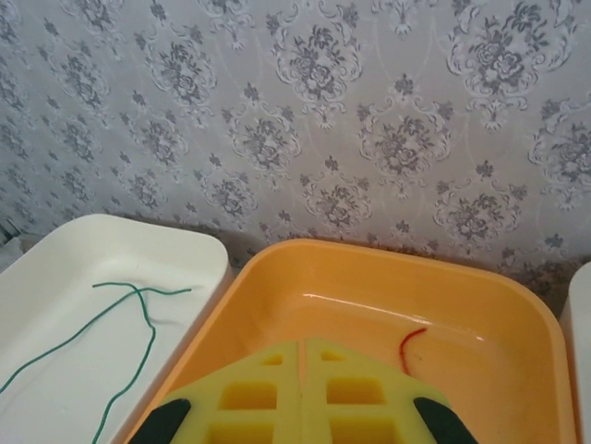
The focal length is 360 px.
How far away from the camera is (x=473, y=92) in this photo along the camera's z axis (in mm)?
228

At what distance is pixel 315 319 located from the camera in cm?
35.1

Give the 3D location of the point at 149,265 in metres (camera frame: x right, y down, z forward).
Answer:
(-0.180, 0.053, 0.438)

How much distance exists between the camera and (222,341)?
1.011 feet

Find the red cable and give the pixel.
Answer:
[402,351]

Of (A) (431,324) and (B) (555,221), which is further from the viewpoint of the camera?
(A) (431,324)

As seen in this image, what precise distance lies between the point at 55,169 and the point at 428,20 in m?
0.452

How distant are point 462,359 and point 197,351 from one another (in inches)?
8.48

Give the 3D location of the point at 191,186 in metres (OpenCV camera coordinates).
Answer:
(-0.112, -0.038, 0.382)

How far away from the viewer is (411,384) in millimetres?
68

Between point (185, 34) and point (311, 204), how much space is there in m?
0.174

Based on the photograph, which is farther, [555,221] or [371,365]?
[555,221]

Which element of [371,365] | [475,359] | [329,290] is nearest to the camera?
[371,365]

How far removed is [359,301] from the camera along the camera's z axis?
1.138 feet

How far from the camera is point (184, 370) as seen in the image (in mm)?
268

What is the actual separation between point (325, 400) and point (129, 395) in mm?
334

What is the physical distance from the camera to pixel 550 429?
0.673ft

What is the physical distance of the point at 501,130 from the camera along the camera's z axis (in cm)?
23.8
